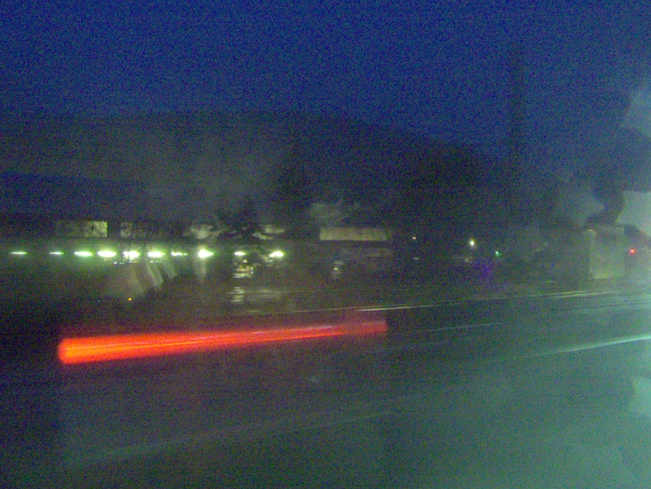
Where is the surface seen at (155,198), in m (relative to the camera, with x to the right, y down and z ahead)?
(-0.72, -0.19, 2.13)

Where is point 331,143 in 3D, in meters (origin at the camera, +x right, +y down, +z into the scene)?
(0.02, -0.47, 2.54)

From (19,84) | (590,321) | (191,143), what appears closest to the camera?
(19,84)

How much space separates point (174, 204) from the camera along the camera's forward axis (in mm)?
2160

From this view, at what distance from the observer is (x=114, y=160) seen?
2.01 metres

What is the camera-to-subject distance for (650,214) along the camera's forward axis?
33.5 metres

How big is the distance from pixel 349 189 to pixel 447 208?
6095 centimetres

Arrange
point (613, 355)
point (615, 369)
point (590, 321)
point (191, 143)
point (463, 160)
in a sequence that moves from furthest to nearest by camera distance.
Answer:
1. point (463, 160)
2. point (590, 321)
3. point (613, 355)
4. point (615, 369)
5. point (191, 143)

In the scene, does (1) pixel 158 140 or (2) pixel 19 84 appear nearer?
(2) pixel 19 84

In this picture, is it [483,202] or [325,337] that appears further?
[483,202]

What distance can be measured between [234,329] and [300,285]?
35 centimetres

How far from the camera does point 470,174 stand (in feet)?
199

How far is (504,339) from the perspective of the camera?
880 cm

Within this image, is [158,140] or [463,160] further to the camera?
[463,160]

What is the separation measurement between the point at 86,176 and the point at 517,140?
21.3 metres

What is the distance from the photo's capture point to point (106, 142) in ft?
6.62

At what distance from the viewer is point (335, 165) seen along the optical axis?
2.58 metres

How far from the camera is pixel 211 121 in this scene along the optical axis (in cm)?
221

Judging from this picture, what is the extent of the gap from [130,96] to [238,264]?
0.79 meters

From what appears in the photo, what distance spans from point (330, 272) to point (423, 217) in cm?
5794

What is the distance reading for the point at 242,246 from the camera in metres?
2.26

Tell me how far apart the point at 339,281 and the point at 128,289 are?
1026 mm

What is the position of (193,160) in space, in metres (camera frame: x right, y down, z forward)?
(-0.57, -0.35, 2.17)
